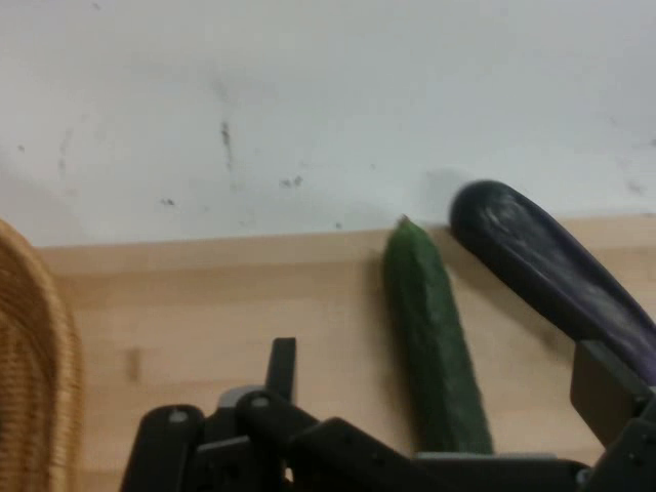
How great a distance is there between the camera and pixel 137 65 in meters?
0.462

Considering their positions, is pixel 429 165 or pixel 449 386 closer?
pixel 449 386

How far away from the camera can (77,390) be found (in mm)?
301

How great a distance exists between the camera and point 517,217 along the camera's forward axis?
352mm

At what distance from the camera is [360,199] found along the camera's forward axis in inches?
16.33

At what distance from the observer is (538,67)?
445 mm

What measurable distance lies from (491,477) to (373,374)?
0.262 m

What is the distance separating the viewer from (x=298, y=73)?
453 mm

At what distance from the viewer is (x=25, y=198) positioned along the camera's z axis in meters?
0.426

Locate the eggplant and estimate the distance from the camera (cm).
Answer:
[558,265], 33.7 cm

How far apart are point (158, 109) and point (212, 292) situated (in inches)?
5.93

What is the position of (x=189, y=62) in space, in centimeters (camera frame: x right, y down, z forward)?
(-10.3, -13.6, 46.1)

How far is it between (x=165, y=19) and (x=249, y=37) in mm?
67

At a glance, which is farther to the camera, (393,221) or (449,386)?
(393,221)

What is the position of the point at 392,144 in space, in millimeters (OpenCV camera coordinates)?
(44, -70, 429)

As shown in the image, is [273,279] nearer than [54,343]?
No

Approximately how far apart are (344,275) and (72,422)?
17.2 cm

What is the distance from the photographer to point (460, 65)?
0.449 m

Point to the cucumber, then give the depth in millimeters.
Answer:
(435, 338), 334 millimeters
